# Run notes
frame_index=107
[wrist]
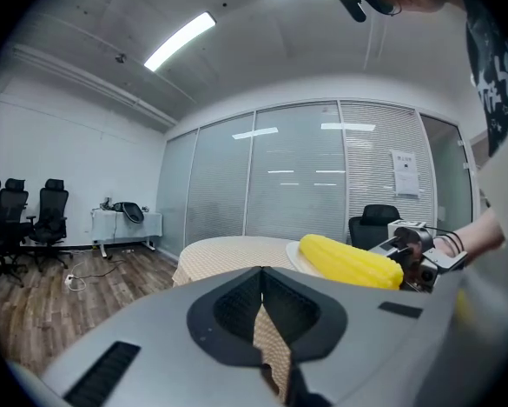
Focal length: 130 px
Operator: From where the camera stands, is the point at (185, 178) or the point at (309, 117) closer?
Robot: That's the point at (309, 117).
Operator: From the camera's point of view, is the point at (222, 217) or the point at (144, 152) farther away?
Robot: That would be the point at (144, 152).
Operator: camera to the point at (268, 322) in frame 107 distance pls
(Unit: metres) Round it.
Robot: Close to 0.3 m.
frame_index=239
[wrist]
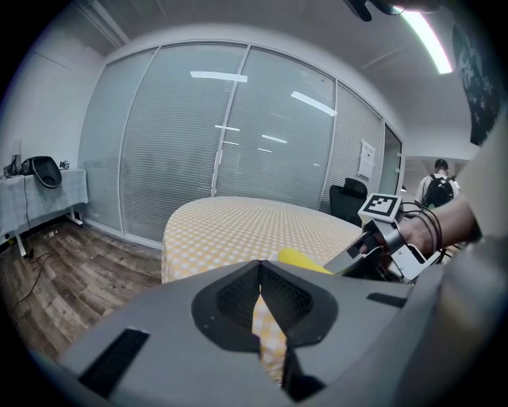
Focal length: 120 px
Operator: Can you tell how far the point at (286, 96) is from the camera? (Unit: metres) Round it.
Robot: Roughly 0.9 m from the viewpoint.
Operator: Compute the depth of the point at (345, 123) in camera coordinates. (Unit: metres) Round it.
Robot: Depth: 1.1 m.
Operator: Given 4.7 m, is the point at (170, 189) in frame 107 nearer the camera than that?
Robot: yes
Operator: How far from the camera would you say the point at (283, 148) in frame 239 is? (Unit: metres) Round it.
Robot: Roughly 1.0 m.
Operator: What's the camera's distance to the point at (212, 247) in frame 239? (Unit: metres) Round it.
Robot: About 0.2 m.
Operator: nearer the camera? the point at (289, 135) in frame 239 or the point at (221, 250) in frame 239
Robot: That would be the point at (221, 250) in frame 239.
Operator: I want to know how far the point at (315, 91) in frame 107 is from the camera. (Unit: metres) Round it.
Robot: Its depth is about 1.3 m.
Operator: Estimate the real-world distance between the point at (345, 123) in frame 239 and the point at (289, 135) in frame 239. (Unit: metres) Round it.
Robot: Best guess: 0.8 m.
